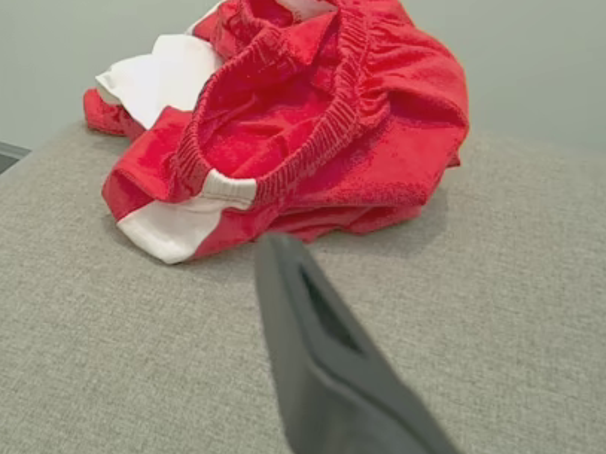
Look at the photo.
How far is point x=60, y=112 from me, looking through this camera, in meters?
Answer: 0.983 meters
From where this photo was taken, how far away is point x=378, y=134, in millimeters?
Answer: 367 millimeters
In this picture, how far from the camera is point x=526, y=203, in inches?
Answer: 17.6 inches
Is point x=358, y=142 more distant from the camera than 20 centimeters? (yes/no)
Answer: Yes
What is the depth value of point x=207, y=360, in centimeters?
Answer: 29.4 centimeters
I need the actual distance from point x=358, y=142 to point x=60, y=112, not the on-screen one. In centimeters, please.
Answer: 72.6 centimeters
